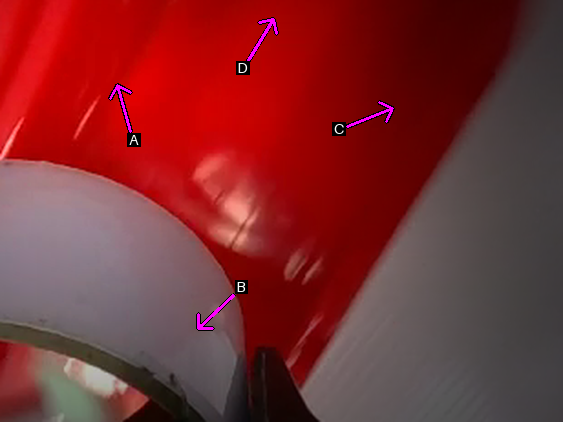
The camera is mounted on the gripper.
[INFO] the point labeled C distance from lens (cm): 26.9
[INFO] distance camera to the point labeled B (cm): 11.5
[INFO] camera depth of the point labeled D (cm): 27.1
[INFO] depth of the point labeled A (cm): 26.6
